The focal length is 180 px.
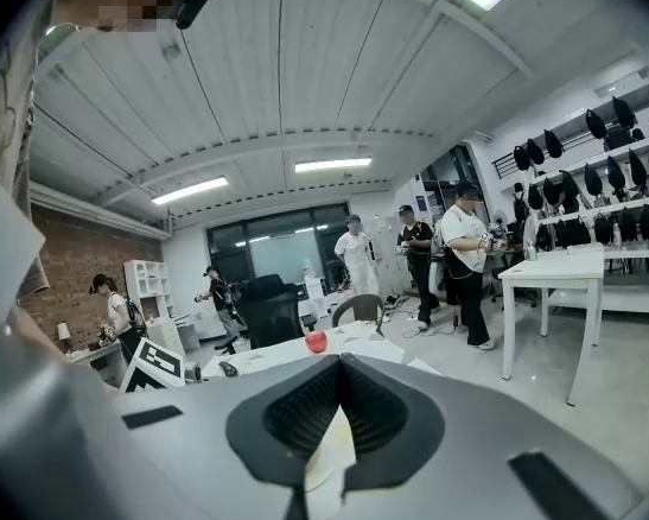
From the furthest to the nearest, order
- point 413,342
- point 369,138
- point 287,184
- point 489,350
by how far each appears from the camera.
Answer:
point 287,184 > point 369,138 > point 413,342 > point 489,350

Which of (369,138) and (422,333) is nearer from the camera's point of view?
(422,333)

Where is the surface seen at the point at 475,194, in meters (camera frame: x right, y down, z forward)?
(1.349, -0.615, 1.263)

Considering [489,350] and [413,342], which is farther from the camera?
[413,342]

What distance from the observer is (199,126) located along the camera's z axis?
160.6 cm

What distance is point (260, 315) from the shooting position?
4.567 ft

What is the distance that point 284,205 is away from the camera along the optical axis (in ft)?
13.377

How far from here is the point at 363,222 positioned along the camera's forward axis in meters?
3.791

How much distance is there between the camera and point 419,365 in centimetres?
36.7

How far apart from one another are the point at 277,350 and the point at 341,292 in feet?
10.880

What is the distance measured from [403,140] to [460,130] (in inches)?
38.95

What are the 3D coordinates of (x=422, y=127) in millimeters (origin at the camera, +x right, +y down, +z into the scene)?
(1568, -2201, 2321)

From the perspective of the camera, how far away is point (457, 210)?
4.358 feet

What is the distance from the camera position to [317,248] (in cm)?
430.3

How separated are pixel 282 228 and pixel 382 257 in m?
2.398

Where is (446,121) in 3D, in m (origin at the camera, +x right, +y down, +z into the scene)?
(1.937, -2.296, 2.133)

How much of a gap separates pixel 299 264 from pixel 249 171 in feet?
7.340

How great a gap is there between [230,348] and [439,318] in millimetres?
2449

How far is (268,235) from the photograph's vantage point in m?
4.168

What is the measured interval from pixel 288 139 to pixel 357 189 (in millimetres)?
2473

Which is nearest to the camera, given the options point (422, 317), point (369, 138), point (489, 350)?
point (489, 350)

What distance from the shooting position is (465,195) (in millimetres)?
1290

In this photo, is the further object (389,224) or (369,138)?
(389,224)
